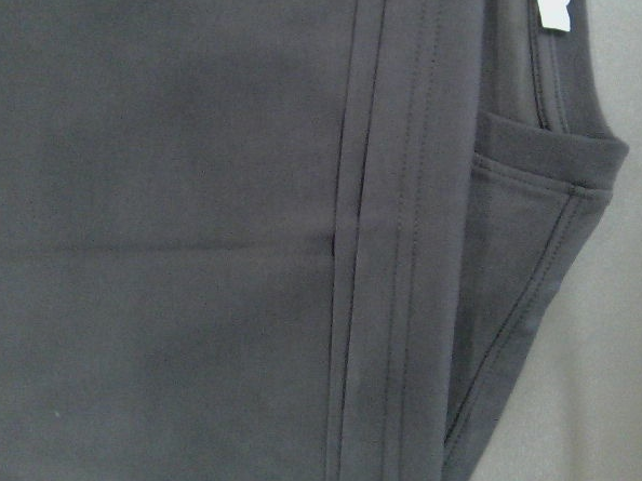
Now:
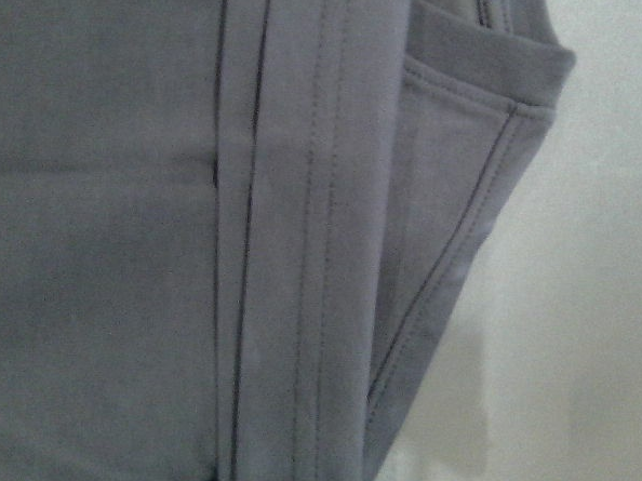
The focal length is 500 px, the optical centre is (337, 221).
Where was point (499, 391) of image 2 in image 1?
[603, 418]
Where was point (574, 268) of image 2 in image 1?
out of view
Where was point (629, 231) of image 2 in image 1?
out of view
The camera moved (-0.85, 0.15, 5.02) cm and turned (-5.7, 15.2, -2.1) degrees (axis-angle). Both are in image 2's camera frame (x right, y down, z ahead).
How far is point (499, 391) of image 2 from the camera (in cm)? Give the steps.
Same point in image 1: (603, 418)
Lens distortion: small
Without the rotation = (603, 418) rotated by (5.7, -15.2, 2.1) degrees = (440, 353)
Shift in x = 440 − 499 = -59 px
Pixels from centre = 440 − 337 = 103 px
Depth = (focal length × move right − pixels from centre × move ahead) / shift = (500 × (-0.85) − 103 × 5.02) / (-59) = (-425 − 517.06) / (-59) = -942.06 / (-59) = 16.0 cm
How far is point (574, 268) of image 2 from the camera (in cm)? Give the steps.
Same point in image 1: out of view, so can't triangulate
Estimated depth ≈ 16.5 cm
